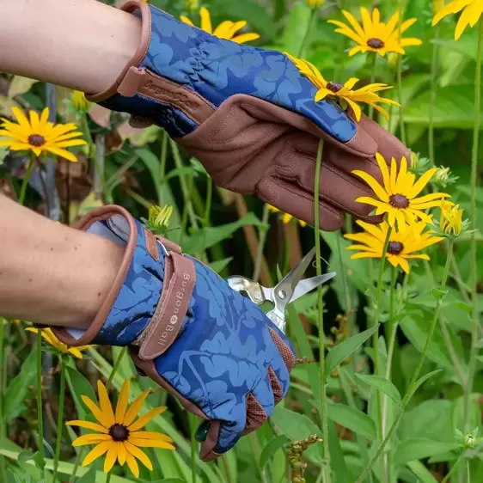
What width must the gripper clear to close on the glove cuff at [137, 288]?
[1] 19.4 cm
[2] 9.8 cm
[2] 9.8 cm
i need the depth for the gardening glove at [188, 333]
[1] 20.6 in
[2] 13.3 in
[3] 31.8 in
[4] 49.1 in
[3] 31.8 in
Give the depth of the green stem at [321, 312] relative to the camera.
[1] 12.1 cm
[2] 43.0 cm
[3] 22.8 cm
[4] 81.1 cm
[4] 81.1 cm
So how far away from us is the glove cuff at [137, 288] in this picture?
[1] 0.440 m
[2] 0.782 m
[2] 0.782 m
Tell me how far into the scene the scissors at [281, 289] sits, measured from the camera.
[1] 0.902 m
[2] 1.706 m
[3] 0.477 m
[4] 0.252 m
[1] 0.902 m
